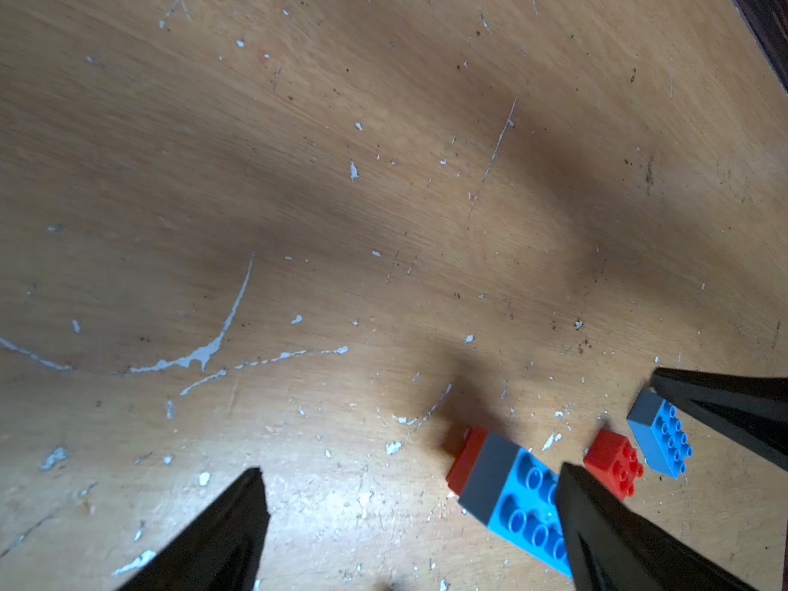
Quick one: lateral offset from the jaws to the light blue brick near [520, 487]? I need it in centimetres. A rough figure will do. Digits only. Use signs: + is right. 5
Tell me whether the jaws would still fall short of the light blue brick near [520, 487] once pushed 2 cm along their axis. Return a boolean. True
